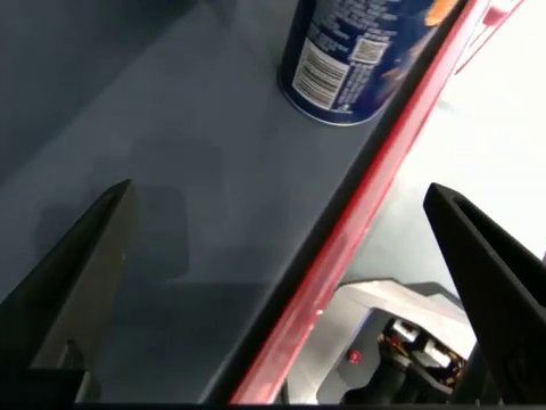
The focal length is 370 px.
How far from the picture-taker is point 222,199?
18.6 cm

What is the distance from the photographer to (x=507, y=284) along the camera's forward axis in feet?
0.29

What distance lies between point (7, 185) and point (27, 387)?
0.15 meters

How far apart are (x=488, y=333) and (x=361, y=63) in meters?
0.12

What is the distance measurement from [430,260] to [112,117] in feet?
3.80

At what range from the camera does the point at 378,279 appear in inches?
37.10

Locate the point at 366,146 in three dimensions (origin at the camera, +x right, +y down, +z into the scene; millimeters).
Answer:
(52, -32, 209)

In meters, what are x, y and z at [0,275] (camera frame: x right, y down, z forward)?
(-0.122, 0.031, 0.159)

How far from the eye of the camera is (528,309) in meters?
0.08

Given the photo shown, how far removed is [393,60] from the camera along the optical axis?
17.3cm

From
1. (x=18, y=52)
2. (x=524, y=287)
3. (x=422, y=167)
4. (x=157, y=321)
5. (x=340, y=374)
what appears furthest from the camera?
(x=422, y=167)

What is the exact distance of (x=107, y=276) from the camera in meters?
0.10

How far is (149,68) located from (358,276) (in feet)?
3.43

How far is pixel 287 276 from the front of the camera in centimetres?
17.7

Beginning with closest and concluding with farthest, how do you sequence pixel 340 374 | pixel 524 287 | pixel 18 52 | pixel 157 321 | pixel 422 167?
pixel 524 287 < pixel 157 321 < pixel 18 52 < pixel 340 374 < pixel 422 167

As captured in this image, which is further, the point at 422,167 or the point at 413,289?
the point at 422,167

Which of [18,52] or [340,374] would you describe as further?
[340,374]

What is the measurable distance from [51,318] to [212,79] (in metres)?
0.17

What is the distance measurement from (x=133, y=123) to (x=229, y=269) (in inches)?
3.68

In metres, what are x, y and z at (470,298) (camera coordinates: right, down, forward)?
(0.054, 0.026, 0.103)

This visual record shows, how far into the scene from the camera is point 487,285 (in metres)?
0.10

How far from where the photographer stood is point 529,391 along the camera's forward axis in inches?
3.18

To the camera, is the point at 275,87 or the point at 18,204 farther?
the point at 275,87
